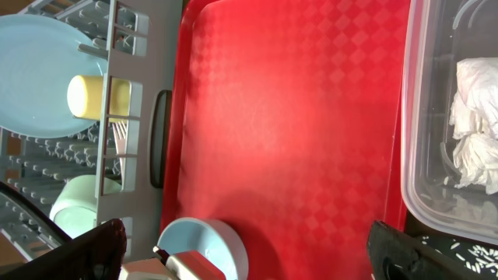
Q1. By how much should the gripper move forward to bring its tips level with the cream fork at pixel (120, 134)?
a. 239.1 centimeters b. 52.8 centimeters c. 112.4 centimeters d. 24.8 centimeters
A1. d. 24.8 centimeters

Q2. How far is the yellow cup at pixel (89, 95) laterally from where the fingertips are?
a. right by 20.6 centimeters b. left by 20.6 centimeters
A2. b. left by 20.6 centimeters

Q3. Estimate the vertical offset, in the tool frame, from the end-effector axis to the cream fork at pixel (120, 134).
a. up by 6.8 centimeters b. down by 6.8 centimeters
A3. b. down by 6.8 centimeters

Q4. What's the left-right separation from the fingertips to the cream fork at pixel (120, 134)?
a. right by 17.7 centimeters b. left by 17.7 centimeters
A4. b. left by 17.7 centimeters

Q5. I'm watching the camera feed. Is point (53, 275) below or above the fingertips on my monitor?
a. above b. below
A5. b. below

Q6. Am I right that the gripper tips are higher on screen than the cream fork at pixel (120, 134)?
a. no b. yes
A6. a. no

